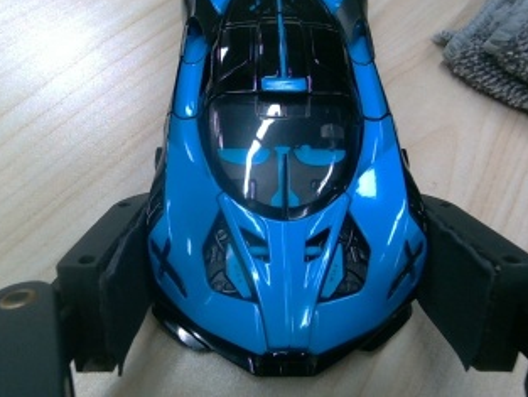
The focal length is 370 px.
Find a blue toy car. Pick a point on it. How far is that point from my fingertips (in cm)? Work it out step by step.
Where the fingertips would meet: at (276, 218), depth ≈ 11.4 cm
Blue toy car: at (287, 222), depth ≈ 7.7 cm
Ahead = object depth - fingertip depth = 7.7 - 11.4 = -3.7 cm
Right of the fingertips ≈ -0.1 cm
Down from the fingertips ≈ -0.2 cm
Total distance = √(ahead² + right² + down²) = √((-3.7)² + (-0.1)² + (-0.2)²) = 3.7 cm
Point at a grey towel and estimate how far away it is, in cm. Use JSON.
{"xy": [523, 54], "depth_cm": 12.6}
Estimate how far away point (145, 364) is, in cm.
9.3
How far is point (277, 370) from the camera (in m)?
0.071
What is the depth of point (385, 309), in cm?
7.4
